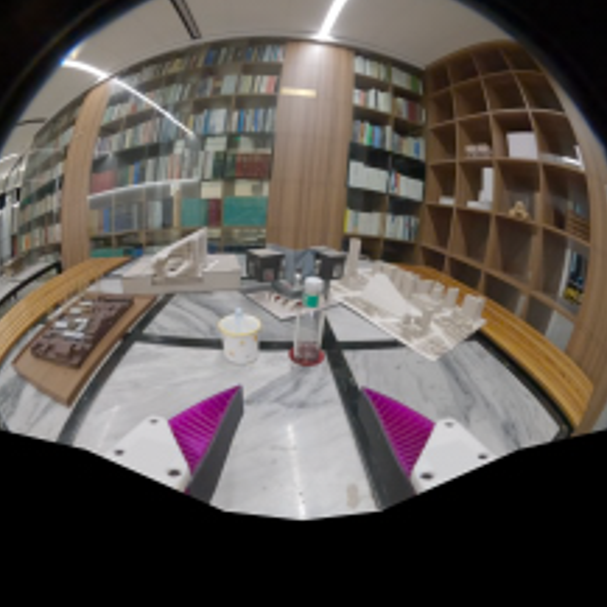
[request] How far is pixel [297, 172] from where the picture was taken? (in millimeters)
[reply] 2112 mm
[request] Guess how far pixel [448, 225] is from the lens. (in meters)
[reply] 2.396 m
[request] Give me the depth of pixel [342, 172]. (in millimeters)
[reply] 2156 mm
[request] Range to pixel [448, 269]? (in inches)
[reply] 84.7 in
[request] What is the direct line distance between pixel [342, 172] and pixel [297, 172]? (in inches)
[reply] 17.6 in
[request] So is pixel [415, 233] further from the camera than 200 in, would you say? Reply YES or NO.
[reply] NO
